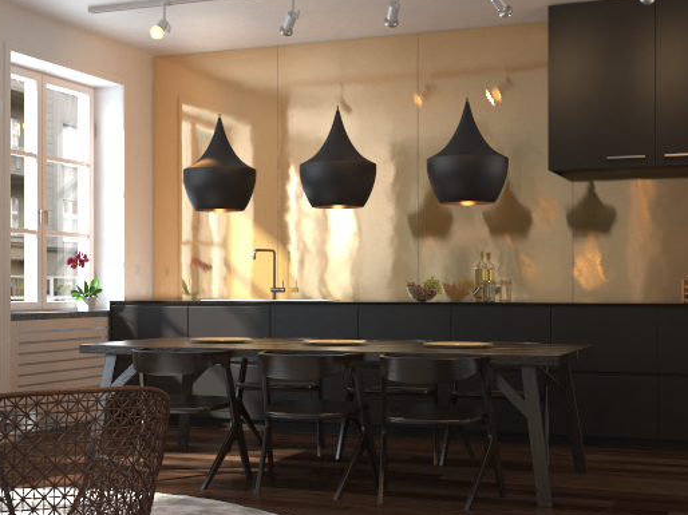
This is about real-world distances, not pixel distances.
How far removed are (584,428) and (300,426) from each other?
188 cm

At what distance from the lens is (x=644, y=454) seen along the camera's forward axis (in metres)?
7.12

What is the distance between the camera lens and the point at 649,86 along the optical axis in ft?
24.6

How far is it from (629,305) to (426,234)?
168 cm

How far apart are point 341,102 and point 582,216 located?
1916 millimetres

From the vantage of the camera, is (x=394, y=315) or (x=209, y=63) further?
(x=209, y=63)

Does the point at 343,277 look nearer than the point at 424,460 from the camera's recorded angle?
No

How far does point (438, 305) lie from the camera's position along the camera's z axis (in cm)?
770

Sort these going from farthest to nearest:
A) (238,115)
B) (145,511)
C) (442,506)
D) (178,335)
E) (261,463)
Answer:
1. (238,115)
2. (178,335)
3. (261,463)
4. (442,506)
5. (145,511)

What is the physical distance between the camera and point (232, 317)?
8.16 m

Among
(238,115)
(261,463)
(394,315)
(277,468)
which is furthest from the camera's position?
(238,115)

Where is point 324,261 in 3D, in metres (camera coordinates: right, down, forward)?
(-0.15, 0.03, 8.70)

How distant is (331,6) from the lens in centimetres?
766

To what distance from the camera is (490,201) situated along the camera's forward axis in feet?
19.7

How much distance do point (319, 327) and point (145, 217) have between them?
193 cm

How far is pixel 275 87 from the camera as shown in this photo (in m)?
8.86

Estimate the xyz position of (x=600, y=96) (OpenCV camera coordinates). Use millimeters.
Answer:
(1596, -1003, 7606)

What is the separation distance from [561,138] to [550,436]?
6.18 ft

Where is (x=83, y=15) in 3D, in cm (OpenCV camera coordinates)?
(-173, -161, 778)

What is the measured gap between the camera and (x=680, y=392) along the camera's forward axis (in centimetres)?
718

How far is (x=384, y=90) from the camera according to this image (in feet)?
28.1

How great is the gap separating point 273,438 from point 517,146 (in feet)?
8.53

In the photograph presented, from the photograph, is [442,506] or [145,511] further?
[442,506]
